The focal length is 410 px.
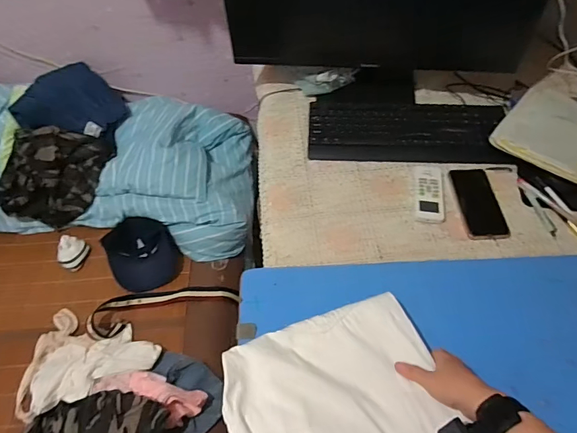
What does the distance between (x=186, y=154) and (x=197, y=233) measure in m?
0.223

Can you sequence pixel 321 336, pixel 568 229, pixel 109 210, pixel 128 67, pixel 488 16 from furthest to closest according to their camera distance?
1. pixel 128 67
2. pixel 109 210
3. pixel 488 16
4. pixel 568 229
5. pixel 321 336

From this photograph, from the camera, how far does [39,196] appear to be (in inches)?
44.67

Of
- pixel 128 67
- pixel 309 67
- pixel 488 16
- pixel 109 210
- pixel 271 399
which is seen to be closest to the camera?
pixel 271 399

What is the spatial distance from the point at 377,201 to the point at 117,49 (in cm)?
97.3

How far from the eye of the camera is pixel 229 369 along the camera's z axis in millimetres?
535

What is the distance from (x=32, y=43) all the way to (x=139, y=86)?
315 mm

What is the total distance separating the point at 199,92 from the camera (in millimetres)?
1372

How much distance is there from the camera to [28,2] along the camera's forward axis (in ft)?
3.706

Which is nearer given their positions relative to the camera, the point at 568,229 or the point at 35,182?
the point at 568,229

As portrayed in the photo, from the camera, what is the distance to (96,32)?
1201 mm

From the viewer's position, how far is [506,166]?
0.856 m

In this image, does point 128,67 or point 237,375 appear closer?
point 237,375

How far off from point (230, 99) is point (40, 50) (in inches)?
23.23

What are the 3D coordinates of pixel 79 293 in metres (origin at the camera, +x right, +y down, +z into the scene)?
(-0.548, 0.202, 1.064)

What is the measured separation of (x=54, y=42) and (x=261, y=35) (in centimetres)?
70.7

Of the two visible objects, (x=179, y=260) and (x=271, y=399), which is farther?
(x=179, y=260)

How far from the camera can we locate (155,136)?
3.735ft

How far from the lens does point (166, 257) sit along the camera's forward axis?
110.4 cm

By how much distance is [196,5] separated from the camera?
44.70 inches

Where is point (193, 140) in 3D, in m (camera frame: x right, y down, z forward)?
(-0.292, -0.231, 1.240)

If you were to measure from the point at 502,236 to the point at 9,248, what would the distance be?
1262mm

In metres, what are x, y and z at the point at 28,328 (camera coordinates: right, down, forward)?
(-0.651, 0.280, 1.013)
